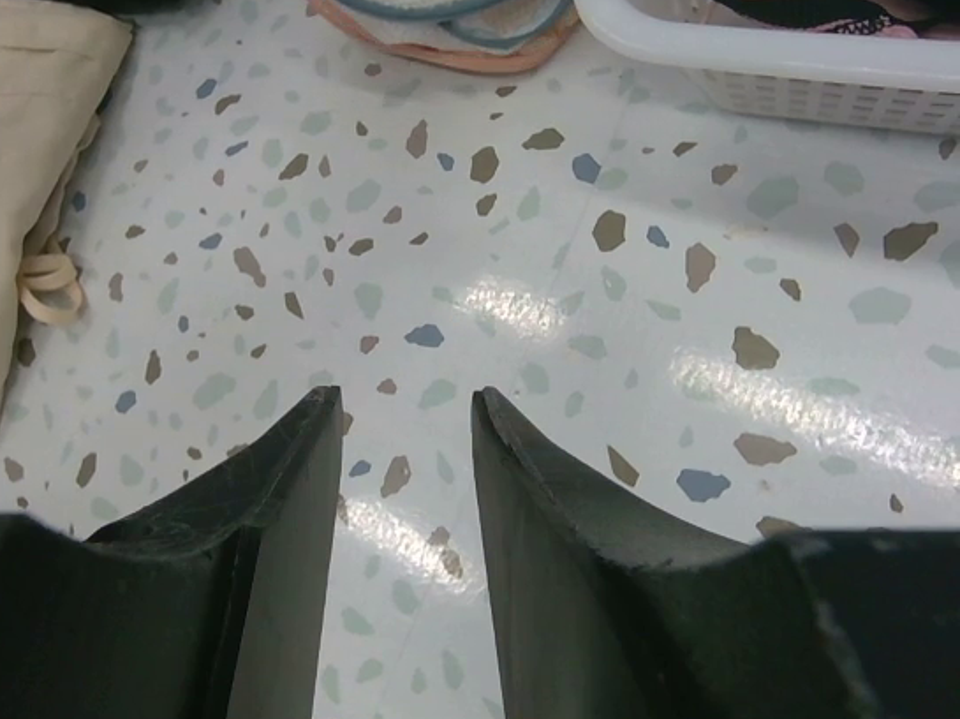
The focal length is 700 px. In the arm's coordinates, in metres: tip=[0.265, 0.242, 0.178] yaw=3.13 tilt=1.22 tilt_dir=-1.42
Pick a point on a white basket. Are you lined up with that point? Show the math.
White basket: pixel (895, 83)
Where the gripper would land if lowered straight down: (566, 470)
Offset right in the image ≈ 0.116 m
Offset up in the image ≈ 0.085 m
Image right, in the arm's axes = (cos(yaw), sin(yaw)) = (cos(3.13), sin(3.13)) = (-1.000, 0.012)
Image up, in the arm's axes = (-sin(yaw), cos(yaw)) = (-0.012, -1.000)
Move = offset right × image right + offset up × image up = 0.116 × (-1.000, 0.012) + 0.085 × (-0.012, -1.000) = (-0.117, -0.084) m
New position = tip + move = (0.265, 0.242) + (-0.117, -0.084) = (0.148, 0.158) m
Distance to move = √((-0.117)² + (-0.084)²) = 0.144 m
Lined up (within 0.02 m)? 0.144 ≥ 0.02, so no
